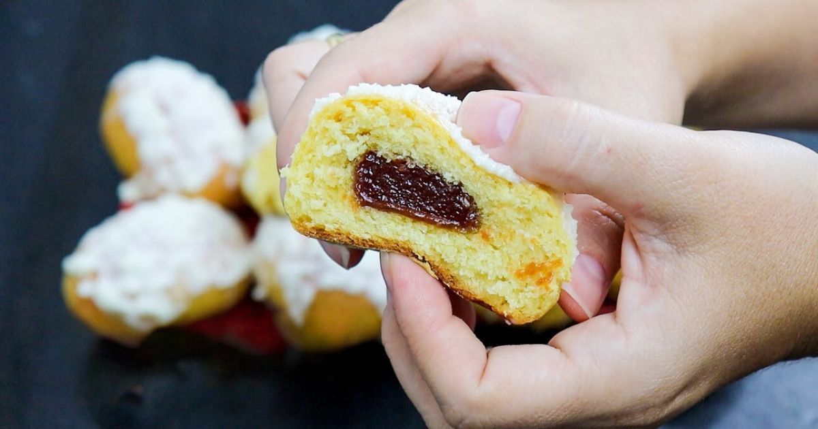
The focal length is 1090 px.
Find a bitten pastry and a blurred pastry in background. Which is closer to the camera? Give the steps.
Bitten pastry: at (430, 199), depth ≈ 24.5 cm
Blurred pastry in background: at (157, 268), depth ≈ 34.5 cm
Compare the depths: 24.5 < 34.5
Closer to the camera: bitten pastry
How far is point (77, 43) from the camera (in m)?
0.41
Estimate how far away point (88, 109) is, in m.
0.41
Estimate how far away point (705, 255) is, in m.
0.24
